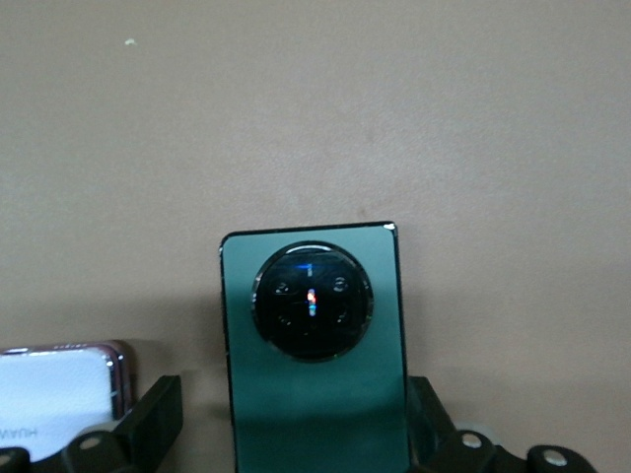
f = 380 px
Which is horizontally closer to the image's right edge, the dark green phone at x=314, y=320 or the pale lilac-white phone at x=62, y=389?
the dark green phone

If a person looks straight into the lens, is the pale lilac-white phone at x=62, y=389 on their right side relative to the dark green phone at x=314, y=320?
yes

